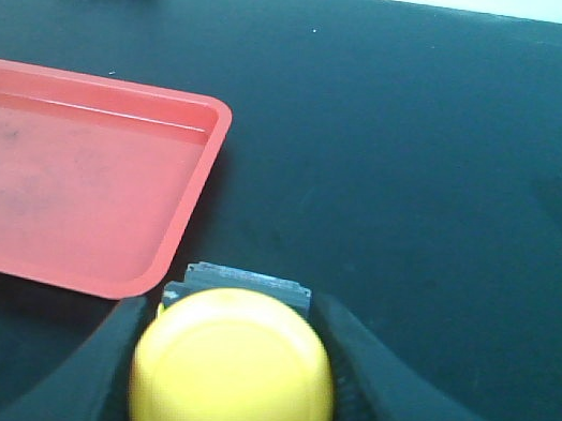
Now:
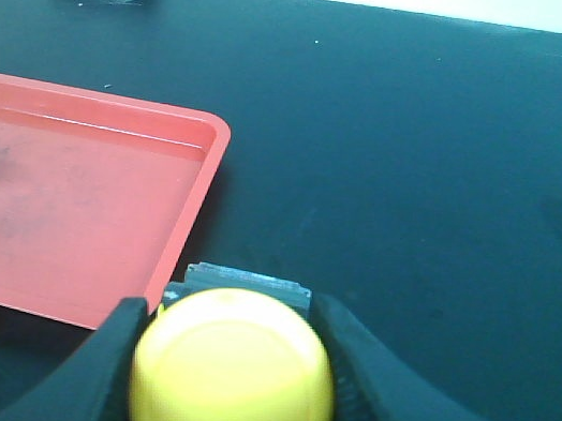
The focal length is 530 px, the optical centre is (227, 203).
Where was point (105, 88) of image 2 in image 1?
[110, 74]
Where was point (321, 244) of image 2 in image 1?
[319, 221]
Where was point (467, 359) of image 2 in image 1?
[458, 325]
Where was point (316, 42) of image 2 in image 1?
[314, 31]
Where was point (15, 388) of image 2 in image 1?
[30, 352]
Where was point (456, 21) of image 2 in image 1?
[450, 11]
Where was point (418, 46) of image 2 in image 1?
[413, 35]
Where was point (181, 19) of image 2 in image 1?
[182, 10]
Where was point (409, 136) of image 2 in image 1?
[403, 120]
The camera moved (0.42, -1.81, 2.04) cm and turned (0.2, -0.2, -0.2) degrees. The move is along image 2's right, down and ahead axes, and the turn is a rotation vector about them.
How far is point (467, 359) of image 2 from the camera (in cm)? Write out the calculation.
Match in image 1: (458, 325)
Lens distortion: small
Without the rotation = (458, 325) rotated by (-0.2, 0.2, 0.2) degrees = (460, 328)
Shift in y = 328 - 359 = -31 px
Pixels from centre = 328 - 203 = 125 px
Depth = (focal length · move down - pixels from centre · move ahead) / shift = (530 · (-1.81) - 125 · 2.04) / (-31) = (-959.3 - 255) / (-31) = -1214.3 / (-31) = 39.2 cm
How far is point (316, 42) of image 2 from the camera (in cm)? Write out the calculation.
Match in image 1: (314, 31)
Lens distortion: small
Without the rotation = (314, 31) rotated by (-0.2, 0.2, 0.2) degrees = (316, 33)
Shift in y = 33 - 42 = -9 px, too small to triangulate
Depth by eye ≈ 71.2 cm
